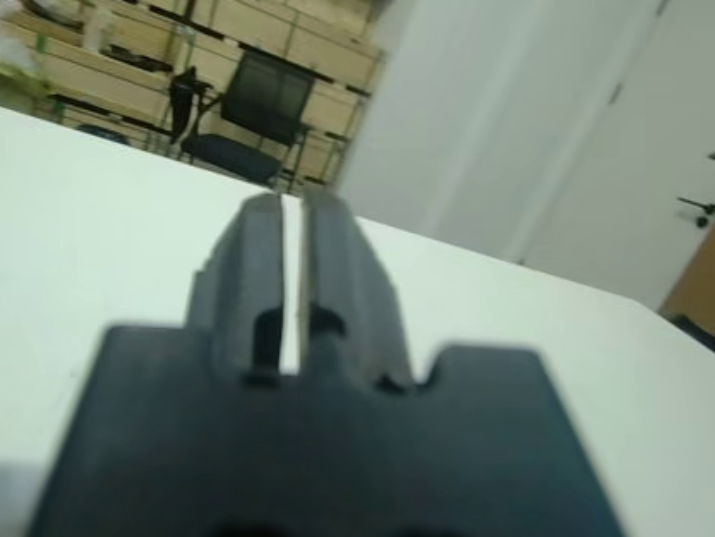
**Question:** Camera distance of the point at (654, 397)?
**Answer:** 52.4 centimetres

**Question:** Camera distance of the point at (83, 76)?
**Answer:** 178.8 centimetres

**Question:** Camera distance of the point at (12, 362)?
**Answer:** 21.8 centimetres

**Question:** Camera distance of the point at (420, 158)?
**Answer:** 225.9 centimetres

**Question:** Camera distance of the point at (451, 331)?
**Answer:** 45.8 centimetres

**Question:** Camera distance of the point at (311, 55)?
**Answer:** 203.5 centimetres

